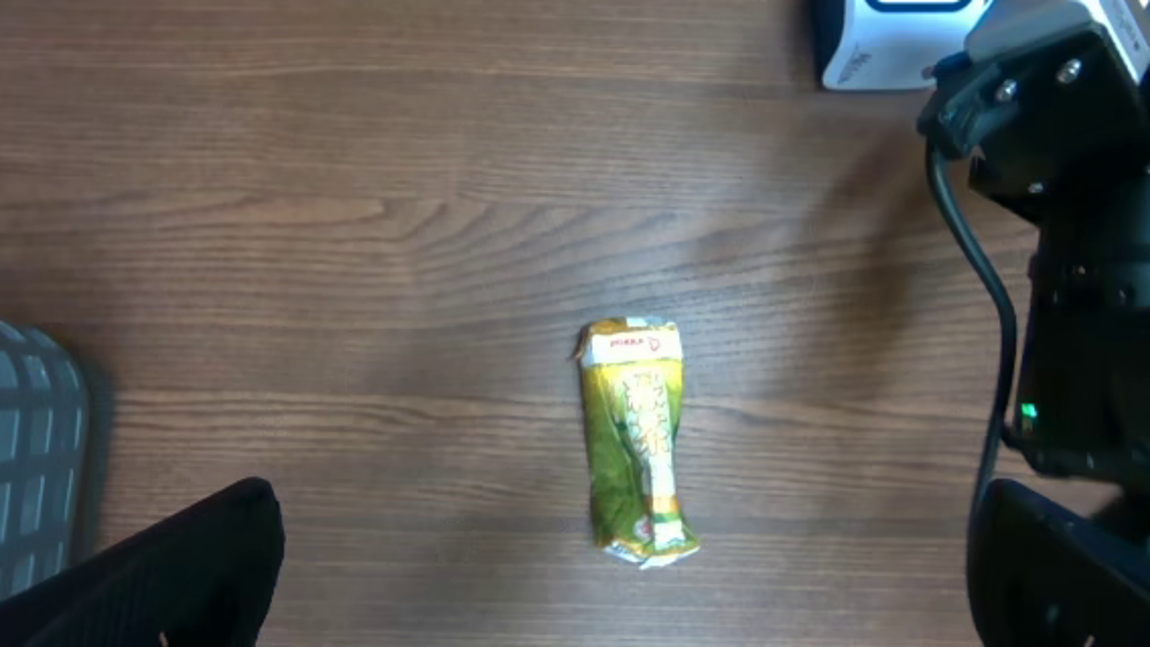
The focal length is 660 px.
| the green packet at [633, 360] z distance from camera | 37.1 centimeters |
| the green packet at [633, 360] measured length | 13.6 centimeters |
